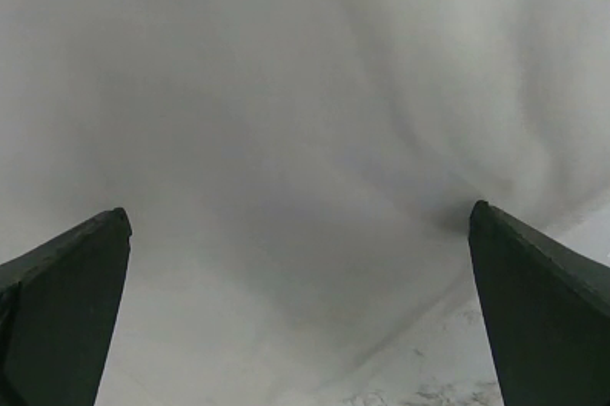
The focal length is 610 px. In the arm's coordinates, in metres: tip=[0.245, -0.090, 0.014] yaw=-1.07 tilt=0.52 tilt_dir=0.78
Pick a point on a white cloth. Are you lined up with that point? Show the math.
White cloth: at (283, 16)
Spot straight below the gripper: (302, 210)
Gap right in the picture ≈ -0.004 m
Gap up in the picture ≈ 0.049 m
Picture right, in the arm's axes = (cos(yaw), sin(yaw)) = (cos(-1.07), sin(-1.07)) = (0.480, -0.877)
Picture up, in the arm's axes = (-sin(yaw), cos(yaw)) = (0.877, 0.480)
Move = gap right × picture right + gap up × picture up = -0.004 × (0.480, -0.877) + 0.049 × (0.877, 0.480) = (0.041, 0.027) m
Goal = tip + move = (0.245, -0.090) + (0.041, 0.027) = (0.286, -0.063) m
Length of the move = √(0.041² + 0.027²) = 0.049 m
Lined up (within 0.02 m)? 0.049 ≥ 0.02, so no
